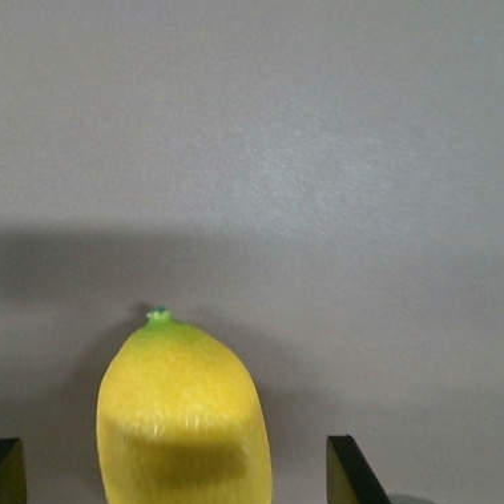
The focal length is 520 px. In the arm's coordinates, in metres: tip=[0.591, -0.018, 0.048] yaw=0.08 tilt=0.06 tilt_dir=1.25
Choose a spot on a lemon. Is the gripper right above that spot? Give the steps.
Lemon: pixel (178, 424)
Where the gripper would land: (176, 444)
Error right in the image ~ 0.001 m
Error up in the image ~ 0.008 m
Image right, in the arm's axes = (cos(yaw), sin(yaw)) = (cos(0.08), sin(0.08)) = (0.997, 0.080)
Image up, in the arm's axes = (-sin(yaw), cos(yaw)) = (-0.080, 0.997)
Move = error right * image right + error up * image up = 0.001 * (0.997, 0.080) + 0.008 * (-0.080, 0.997) = (0.000, 0.008) m
Target = tip + move = (0.591, -0.018) + (0.000, 0.008) = (0.591, -0.010) m
Length of the move = sqrt(0.000**2 + 0.008**2) = 0.008 m
Lined up (within 0.02 m)? 0.008 < 0.02, so yes
